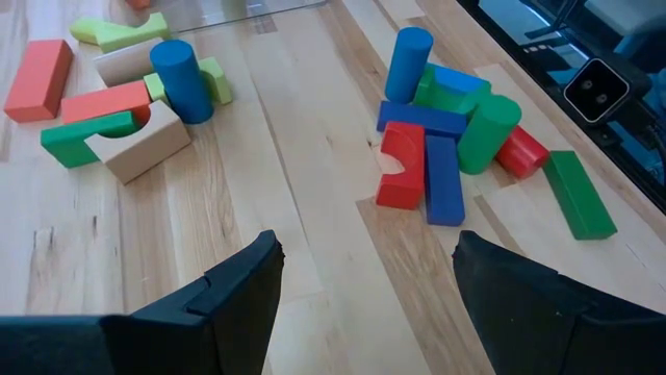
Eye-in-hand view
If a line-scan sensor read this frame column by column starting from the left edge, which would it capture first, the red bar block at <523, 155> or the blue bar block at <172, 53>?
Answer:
The blue bar block.
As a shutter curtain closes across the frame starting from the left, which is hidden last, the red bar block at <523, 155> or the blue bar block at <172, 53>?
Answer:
The red bar block.
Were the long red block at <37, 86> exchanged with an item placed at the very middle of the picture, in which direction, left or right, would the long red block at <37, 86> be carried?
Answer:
Right.
